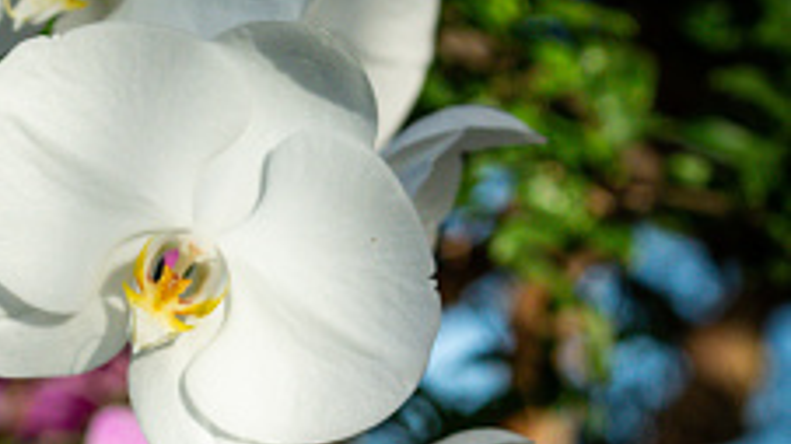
<question>Camera distance of the cluster of white blossoms? No need to be exact.</question>
<answer>Approximately 0.46 m.</answer>
<question>distance from camera to point 5,260? No need to be exact.</question>
<answer>Somewhere near 0.45 m.</answer>
<question>Could you estimate how far the orchid petal seen at 320,302 is from the camera? No need to be exact.</question>
<answer>0.45 m, roughly.</answer>
